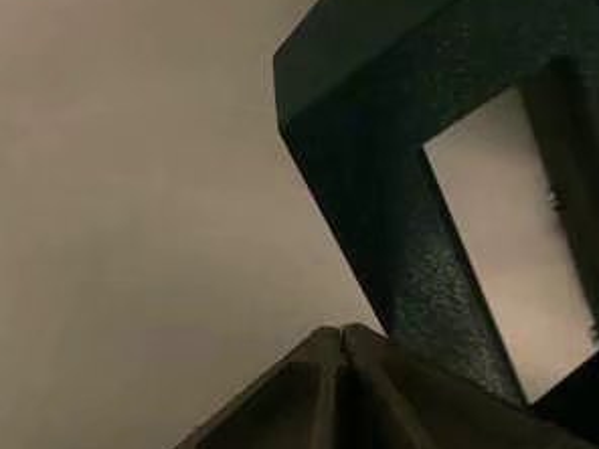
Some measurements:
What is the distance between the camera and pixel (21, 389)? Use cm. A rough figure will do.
24 centimetres
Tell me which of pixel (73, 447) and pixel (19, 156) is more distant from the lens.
Pixel (73, 447)
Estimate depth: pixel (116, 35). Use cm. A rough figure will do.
18 centimetres
